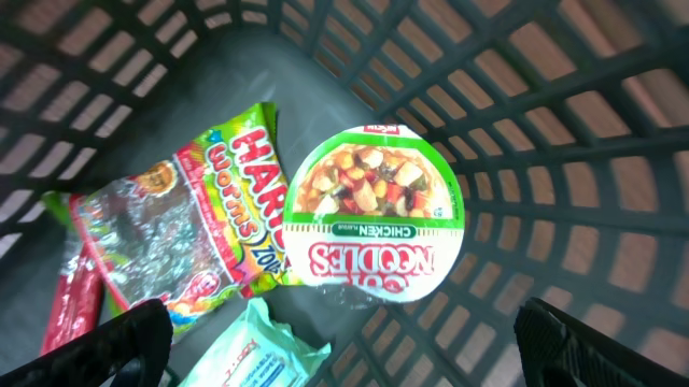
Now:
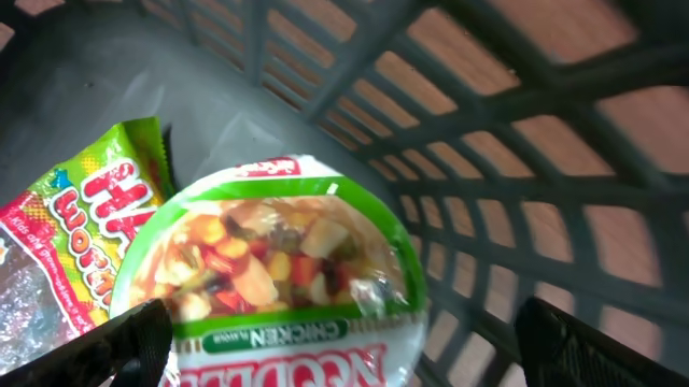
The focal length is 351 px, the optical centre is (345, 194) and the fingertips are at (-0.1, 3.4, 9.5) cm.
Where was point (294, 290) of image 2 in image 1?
[386, 204]
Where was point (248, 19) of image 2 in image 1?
[367, 44]
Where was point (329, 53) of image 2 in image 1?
[419, 68]
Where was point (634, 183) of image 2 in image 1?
[585, 145]
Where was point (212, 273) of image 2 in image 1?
[342, 186]
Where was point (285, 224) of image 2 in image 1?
[387, 163]
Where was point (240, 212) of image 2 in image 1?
[363, 152]
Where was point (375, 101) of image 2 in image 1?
[441, 100]
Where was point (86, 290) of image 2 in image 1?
[224, 213]
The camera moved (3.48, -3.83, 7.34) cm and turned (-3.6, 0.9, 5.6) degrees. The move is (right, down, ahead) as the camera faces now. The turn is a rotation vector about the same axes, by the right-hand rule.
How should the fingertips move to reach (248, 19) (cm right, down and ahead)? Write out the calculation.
Match in image 1: (367, 44)
Lens distortion: small
Without the rotation = (367, 44) rotated by (3.6, -0.9, -5.6) degrees = (346, 16)
Parallax in x = 346 - 248 = 98 px
Pixels from centre = 346 - 345 = 1 px
Depth = (focal length * move right - pixels from centre * move ahead) / parallax = (351 * 3.48 - 1 * 7.34) / 98 = (1221.48 - 7.34) / 98 = 1214.14 / 98 = 12.4 cm
Right of the camera = (x - centre x) * depth / focal length = (248 - 345) * 12.4 / 351 = -3.4 cm
Down from the camera = (y - centre y) * depth / focal length = (19 - 194) * 12.4 / 351 = -6.2 cm
Offset = (right, down, depth) - fingertips = (-3.4, -6.2, 12.4) - (-0.1, 3.4, 9.5) = (-3.3, -9.6, 2.9) cm
Would the fingertips close on that exact spot? no
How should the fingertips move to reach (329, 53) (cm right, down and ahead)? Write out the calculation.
Match in image 1: (419, 68)
Lens distortion: small
Without the rotation = (419, 68) rotated by (3.6, -0.9, -5.6) degrees = (401, 36)
Parallax in x = 401 - 329 = 72 px
Pixels from centre = 401 - 345 = 56 px
Depth = (focal length * move right - pixels from centre * move ahead) / parallax = (351 * 3.48 - 56 * 7.34) / 72 = (1221.48 - 411.04) / 72 = 810.44 / 72 = 11.3 cm
Right of the camera = (x - centre x) * depth / focal length = (329 - 345) * 11.3 / 351 = -0.5 cm
Down from the camera = (y - centre y) * depth / focal length = (53 - 194) * 11.3 / 351 = -4.5 cm
Offset = (right, down, depth) - fingertips = (-0.5, -4.5, 11.3) - (-0.1, 3.4, 9.5) = (-0.4, -7.9, 1.8) cm
Would the fingertips close on that exact spot? no
